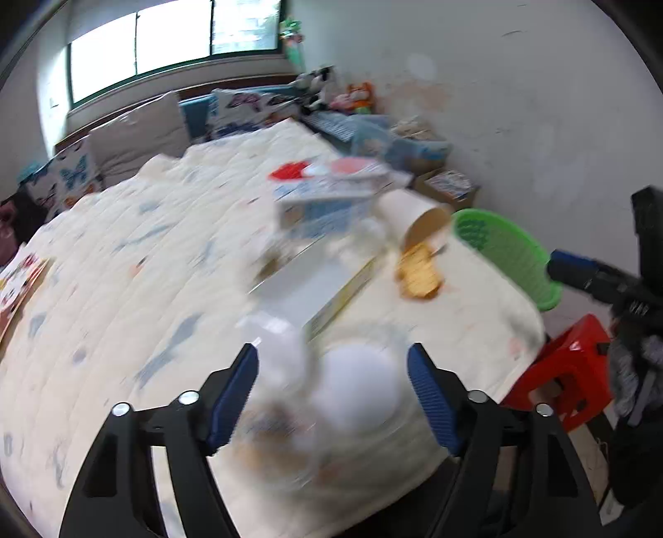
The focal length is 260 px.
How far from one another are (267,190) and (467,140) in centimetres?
101.9

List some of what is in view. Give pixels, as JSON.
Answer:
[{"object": "red stool", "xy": [568, 372]}]

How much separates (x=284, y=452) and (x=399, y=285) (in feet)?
0.643

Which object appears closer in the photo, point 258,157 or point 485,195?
point 258,157

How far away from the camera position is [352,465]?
0.146 meters

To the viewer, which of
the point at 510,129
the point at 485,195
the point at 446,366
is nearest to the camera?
the point at 446,366

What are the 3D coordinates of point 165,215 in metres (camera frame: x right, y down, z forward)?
(-0.253, -0.102, 0.322)

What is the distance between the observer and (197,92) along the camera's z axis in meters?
1.260

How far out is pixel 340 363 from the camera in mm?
201

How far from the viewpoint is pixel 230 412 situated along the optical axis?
0.075 meters

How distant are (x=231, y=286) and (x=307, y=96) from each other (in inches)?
68.50

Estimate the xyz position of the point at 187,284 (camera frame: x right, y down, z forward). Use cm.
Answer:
(-15.2, 0.3, 24.1)

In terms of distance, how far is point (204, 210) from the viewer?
331 millimetres

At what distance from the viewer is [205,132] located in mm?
1247

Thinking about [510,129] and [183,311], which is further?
[510,129]

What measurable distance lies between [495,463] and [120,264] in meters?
0.386

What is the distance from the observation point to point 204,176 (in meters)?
0.405

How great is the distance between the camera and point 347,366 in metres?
0.200
